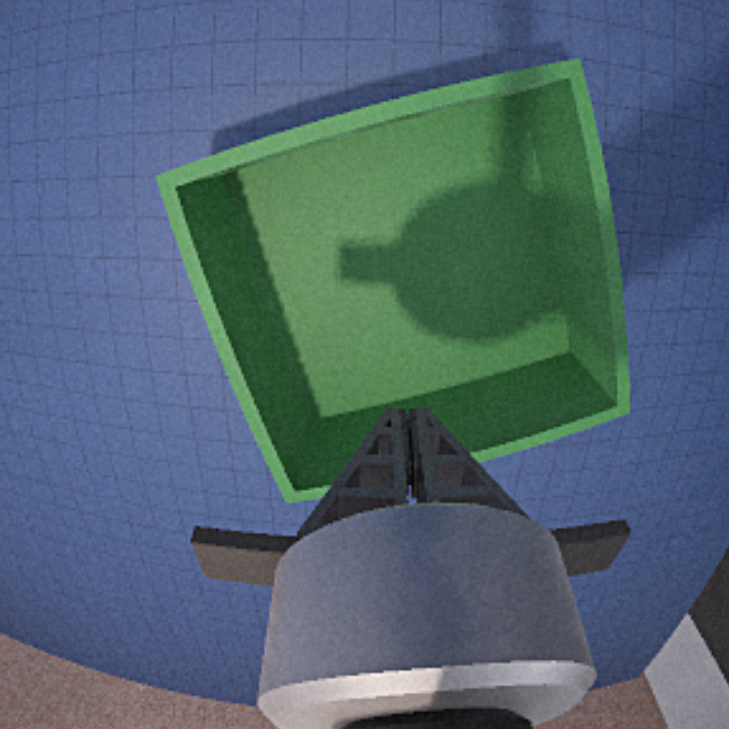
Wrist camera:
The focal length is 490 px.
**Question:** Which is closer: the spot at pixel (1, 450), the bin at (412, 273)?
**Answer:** It looks like the bin at (412, 273) is nearer.

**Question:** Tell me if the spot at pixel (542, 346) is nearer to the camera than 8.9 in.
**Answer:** No

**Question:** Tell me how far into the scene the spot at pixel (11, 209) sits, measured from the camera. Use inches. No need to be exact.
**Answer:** It's about 10 in away.

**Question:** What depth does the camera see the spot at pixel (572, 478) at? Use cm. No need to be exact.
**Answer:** Roughly 34 cm from the viewpoint.

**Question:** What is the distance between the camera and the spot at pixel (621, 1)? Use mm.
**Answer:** Somewhere near 195 mm.

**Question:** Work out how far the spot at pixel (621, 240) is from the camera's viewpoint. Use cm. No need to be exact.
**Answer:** Somewhere near 26 cm.

